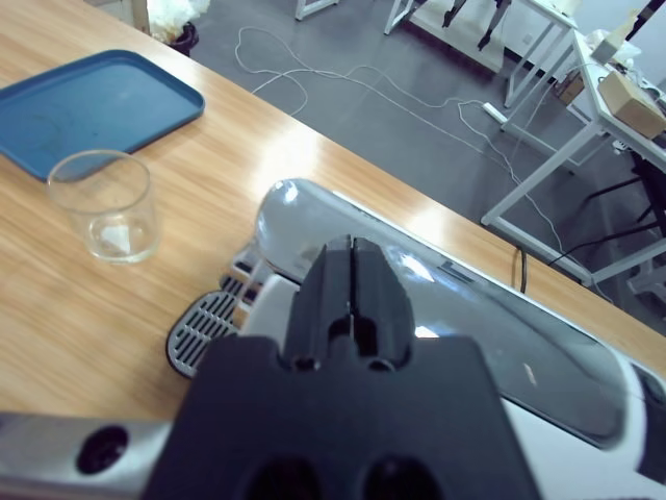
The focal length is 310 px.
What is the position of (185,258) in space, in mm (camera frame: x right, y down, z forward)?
(-162, -7, 321)

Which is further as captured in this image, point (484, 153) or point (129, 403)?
point (484, 153)

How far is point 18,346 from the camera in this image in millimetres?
239

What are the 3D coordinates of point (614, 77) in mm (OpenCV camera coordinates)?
(1149, -790, 1256)

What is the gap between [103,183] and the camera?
27.8cm

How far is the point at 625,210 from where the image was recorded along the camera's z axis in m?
2.559

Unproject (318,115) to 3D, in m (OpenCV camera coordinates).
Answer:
(-0.136, -0.906, 1.864)

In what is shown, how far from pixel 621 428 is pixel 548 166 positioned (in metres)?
1.670

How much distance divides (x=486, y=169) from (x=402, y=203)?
2015mm

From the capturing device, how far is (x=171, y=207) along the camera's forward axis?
0.344m

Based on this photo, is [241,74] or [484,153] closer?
[241,74]

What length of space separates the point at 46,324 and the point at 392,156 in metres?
1.872

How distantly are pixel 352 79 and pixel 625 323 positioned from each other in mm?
2241

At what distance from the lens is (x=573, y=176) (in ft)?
8.377

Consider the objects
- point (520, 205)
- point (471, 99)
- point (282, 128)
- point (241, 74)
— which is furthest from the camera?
point (471, 99)

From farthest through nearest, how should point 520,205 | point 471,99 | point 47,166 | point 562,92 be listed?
point 562,92 → point 471,99 → point 520,205 → point 47,166

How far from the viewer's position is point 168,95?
42.3 centimetres

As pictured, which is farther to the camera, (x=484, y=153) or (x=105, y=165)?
(x=484, y=153)

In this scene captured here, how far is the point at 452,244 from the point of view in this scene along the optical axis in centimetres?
46.9

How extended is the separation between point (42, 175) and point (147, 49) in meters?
0.283

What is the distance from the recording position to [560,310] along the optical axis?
1.557 feet

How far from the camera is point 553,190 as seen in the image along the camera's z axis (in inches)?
91.10

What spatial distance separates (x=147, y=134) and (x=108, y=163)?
0.450 ft
